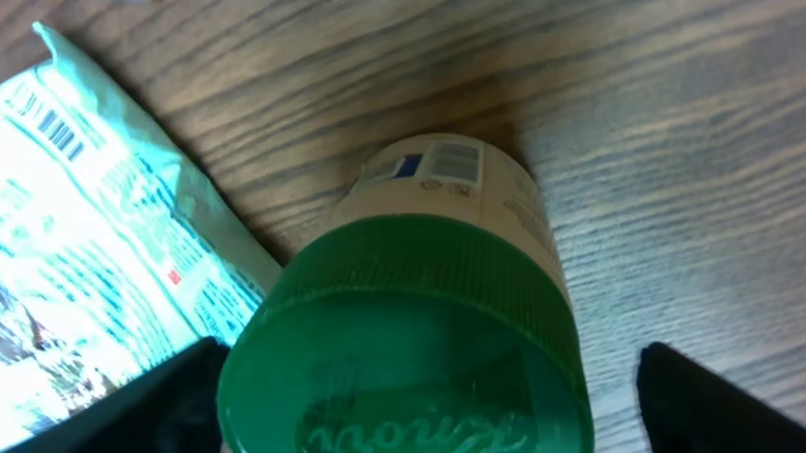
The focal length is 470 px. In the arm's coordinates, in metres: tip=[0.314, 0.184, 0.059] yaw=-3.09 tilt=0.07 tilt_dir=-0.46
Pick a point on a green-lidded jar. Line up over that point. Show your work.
Green-lidded jar: at (406, 353)
Going straight down, the gripper lands at: (458, 220)
Gap right in the image ≈ -0.005 m
Gap up in the image ≈ 0.020 m (measured in the arm's xy plane; from this camera angle, the point appears below the landing spot)
Image right, in the arm's axes = (cos(yaw), sin(yaw)) = (cos(-3.09), sin(-3.09)) = (-0.999, -0.052)
Image up, in the arm's axes = (-sin(yaw), cos(yaw)) = (0.052, -0.999)
Move = gap right × image right + gap up × image up = -0.005 × (-0.999, -0.052) + 0.020 × (0.052, -0.999) = (0.006, -0.020) m
Target = tip + move = (0.314, 0.184) + (0.006, -0.020) = (0.320, 0.164) m
Distance to move = √(0.006² + (-0.020)²) = 0.021 m
Already lined up (within 0.02 m)? 0.021 ≥ 0.02, so no
